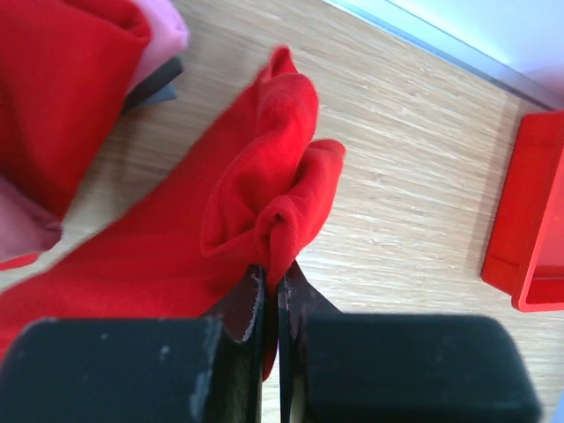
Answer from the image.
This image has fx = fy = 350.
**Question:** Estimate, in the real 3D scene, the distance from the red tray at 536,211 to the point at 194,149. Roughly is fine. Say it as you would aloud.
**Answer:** forty-five centimetres

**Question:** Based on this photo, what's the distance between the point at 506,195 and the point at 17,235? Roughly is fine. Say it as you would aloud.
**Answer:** fifty-eight centimetres

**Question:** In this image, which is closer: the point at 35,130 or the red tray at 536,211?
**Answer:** the point at 35,130

